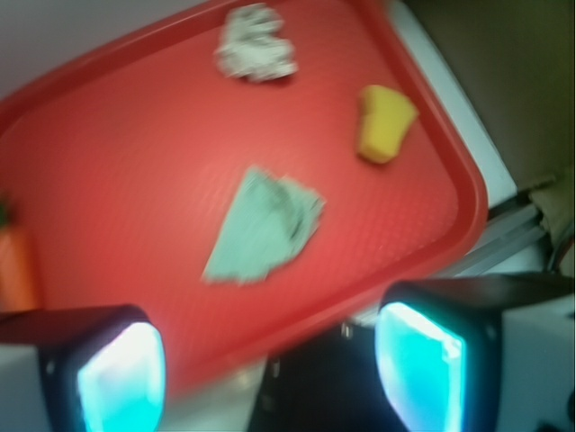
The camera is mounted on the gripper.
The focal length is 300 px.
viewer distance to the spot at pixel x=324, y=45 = 0.273 metres
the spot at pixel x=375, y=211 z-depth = 0.249 metres
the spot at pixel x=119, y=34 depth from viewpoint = 0.269 metres
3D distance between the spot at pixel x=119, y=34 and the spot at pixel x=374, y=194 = 0.282 metres
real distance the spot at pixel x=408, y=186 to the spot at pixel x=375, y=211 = 0.037 metres
